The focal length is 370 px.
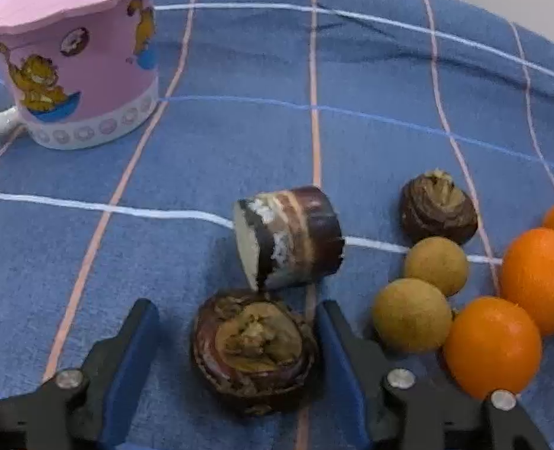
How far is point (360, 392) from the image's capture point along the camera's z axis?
0.074 metres

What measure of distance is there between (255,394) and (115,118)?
0.482 ft

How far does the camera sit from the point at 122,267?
0.126 m

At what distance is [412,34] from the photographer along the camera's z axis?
224mm

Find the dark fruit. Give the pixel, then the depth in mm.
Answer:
(254,350), 94 mm

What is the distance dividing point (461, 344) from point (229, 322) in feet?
0.252

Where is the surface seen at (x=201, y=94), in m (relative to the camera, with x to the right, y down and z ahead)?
(-0.044, -0.078, 0.203)

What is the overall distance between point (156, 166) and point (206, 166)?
0.024m

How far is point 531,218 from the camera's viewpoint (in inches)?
6.86

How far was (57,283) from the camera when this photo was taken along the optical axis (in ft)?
0.387

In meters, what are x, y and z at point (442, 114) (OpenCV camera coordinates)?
(0.112, -0.073, 0.218)

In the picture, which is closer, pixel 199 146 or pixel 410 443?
pixel 410 443

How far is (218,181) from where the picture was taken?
0.524ft

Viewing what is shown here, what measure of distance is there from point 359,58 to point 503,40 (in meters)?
0.136

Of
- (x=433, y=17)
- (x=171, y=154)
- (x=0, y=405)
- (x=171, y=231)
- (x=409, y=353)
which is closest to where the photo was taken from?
(x=0, y=405)

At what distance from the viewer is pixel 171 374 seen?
0.105 metres

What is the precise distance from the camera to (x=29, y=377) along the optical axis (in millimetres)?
94

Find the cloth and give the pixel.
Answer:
(304,61)

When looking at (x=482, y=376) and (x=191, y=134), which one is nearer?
(x=482, y=376)
